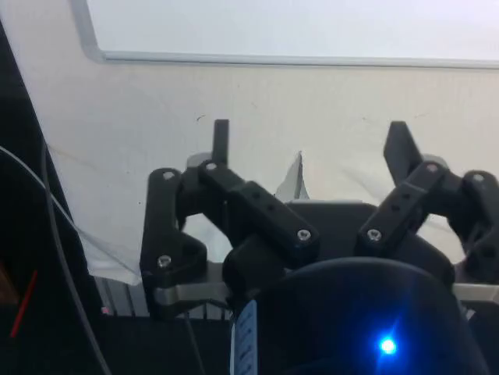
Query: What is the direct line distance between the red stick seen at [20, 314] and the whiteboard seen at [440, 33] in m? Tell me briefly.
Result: I get 1.029 m.
